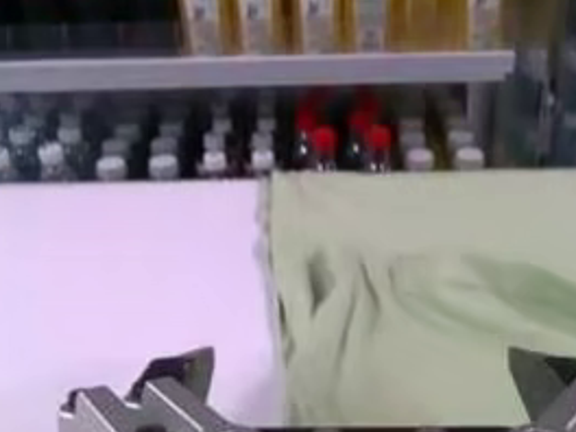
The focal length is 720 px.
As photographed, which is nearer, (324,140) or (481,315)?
(481,315)

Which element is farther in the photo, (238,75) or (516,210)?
(238,75)

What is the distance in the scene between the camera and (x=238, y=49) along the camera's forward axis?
3.107 ft

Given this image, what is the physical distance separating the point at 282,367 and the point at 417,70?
69.5cm

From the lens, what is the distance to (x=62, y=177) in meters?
1.021

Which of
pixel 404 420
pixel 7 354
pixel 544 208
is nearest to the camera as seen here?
pixel 404 420

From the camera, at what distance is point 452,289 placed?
0.333 metres

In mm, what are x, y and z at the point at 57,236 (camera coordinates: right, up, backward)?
(-121, -11, -386)

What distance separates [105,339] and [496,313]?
0.170m

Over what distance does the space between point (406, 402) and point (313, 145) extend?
0.751 metres

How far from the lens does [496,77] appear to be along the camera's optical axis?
92.7cm

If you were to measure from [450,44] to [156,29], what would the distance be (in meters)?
0.386

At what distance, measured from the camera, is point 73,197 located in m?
0.425

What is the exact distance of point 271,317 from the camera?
32.1cm

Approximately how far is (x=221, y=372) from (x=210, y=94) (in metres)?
0.959

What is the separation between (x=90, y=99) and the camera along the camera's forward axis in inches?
46.39

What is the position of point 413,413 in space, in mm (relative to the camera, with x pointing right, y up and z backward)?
(47, -74, -271)

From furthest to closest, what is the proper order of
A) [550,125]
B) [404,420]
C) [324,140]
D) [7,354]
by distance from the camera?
[324,140] → [550,125] → [7,354] → [404,420]

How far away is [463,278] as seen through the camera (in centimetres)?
34.1

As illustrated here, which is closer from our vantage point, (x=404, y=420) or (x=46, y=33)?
(x=404, y=420)

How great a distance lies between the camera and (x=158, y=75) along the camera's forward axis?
3.047 ft

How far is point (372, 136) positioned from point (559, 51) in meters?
0.275

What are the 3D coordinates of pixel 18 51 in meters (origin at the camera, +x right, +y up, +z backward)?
(-0.352, 0.216, -0.951)
